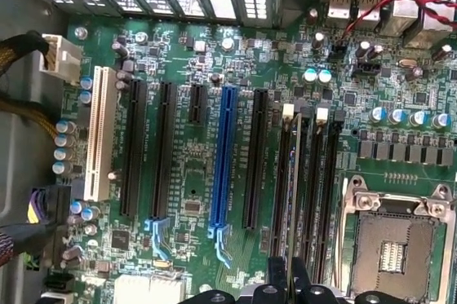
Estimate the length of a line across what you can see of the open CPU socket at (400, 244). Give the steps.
Actual size ≈ 6.4 cm
Opposite edges: (355, 240), (451, 249)
Size in pixels = √((451 - 355)² + (249 - 240)²) = 96 px
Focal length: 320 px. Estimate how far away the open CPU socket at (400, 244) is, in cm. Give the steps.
Depth = focal length × actual size / size in pixels = 320 × 6.4 / 96 = 21.3 cm
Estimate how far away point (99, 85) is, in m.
0.201
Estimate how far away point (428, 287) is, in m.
0.208
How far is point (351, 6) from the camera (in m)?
0.201
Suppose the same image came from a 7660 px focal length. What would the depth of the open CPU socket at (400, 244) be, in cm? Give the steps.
Depth = focal length × actual size / size in pixels = 7660 × 6.4 / 96 = 510.7 cm
